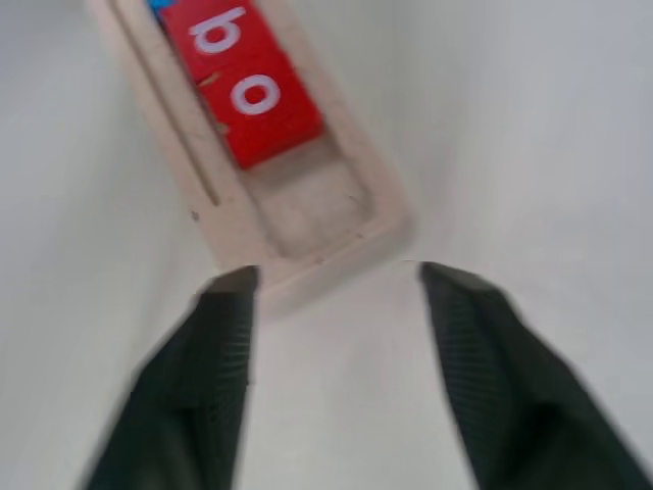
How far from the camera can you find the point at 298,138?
0.467ft

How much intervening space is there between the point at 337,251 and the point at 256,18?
3.52 inches

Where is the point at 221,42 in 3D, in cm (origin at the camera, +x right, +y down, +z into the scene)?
(-3.6, -7.3, 14.4)

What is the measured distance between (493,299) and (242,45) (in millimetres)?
123

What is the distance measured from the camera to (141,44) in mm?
149

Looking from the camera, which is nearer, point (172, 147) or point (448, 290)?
point (448, 290)

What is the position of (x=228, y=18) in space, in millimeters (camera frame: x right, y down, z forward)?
(-34, -82, 145)

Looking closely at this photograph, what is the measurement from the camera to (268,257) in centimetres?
13.7

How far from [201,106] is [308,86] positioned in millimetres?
39

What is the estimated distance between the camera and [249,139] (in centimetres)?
13.9

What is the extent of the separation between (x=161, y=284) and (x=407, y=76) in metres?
0.125

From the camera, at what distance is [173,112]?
144 millimetres

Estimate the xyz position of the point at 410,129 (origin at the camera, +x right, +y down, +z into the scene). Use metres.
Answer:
(0.035, -0.045, 0.156)

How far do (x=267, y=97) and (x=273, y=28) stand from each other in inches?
1.22

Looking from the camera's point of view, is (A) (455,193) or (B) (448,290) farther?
(A) (455,193)

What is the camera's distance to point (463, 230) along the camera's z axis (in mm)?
146

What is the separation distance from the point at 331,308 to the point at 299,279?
0.049 ft

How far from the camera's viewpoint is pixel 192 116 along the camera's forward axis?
0.470 ft

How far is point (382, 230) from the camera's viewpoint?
141 millimetres

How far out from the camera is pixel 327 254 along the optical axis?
14.2 cm

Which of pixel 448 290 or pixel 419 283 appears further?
pixel 419 283
